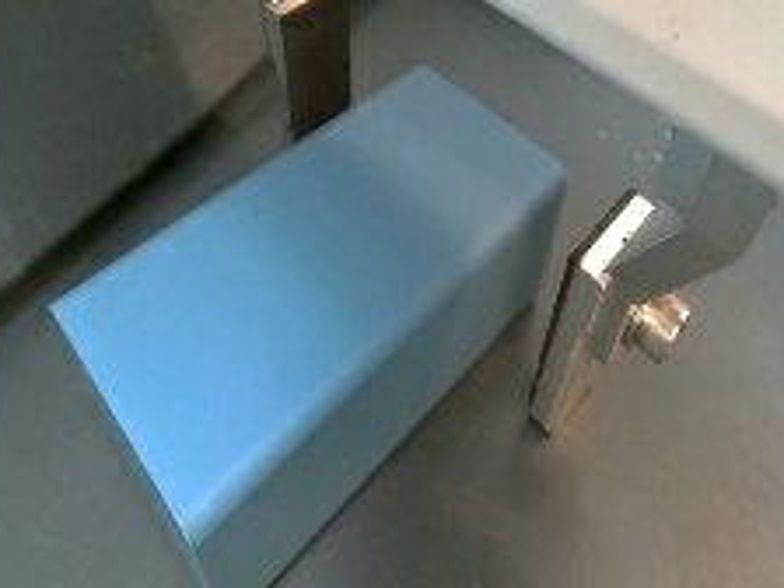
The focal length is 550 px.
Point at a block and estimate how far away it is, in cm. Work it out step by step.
Pixel: (264, 351)
Edges: (141, 466), (561, 186)
Apparent size = √((561 - 141)² + (466 - 186)²) = 505 px
True size ≈ 9.7 cm
Distance = focal length · true size / apparent size = 550 · 9.7 / 505 = 10.6 cm
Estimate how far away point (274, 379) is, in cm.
9.4
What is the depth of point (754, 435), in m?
0.130
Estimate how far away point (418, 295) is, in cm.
10.5
